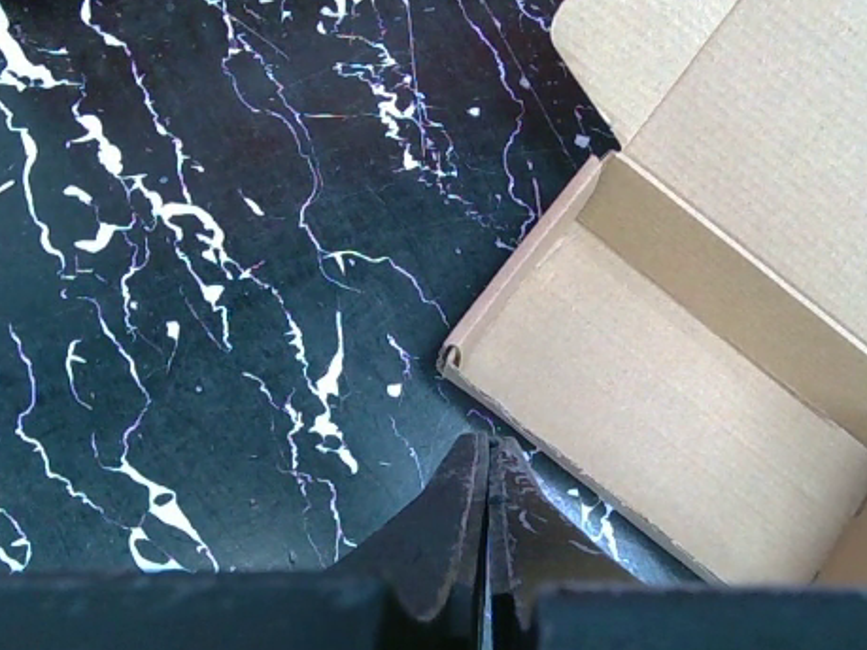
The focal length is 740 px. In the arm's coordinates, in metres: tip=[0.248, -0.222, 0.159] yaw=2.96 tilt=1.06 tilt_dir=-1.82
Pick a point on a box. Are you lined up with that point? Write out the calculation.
Box: pixel (767, 325)
Where the gripper would land if it went straight down: (442, 474)
Offset right in the picture ≈ 0.125 m
Offset up in the picture ≈ 0.059 m
Picture right, in the arm's axes = (cos(yaw), sin(yaw)) = (cos(2.96), sin(2.96)) = (-0.984, 0.181)
Picture up, in the arm's axes = (-sin(yaw), cos(yaw)) = (-0.181, -0.984)
Move = offset right · picture right + offset up · picture up = 0.125 · (-0.984, 0.181) + 0.059 · (-0.181, -0.984) = (-0.134, -0.035) m
Goal = tip + move = (0.248, -0.222) + (-0.134, -0.035) = (0.114, -0.257) m
Length of the move = √((-0.134)² + (-0.035)²) = 0.138 m
Lined up (within 0.02 m)? 0.138 ≥ 0.02, so no
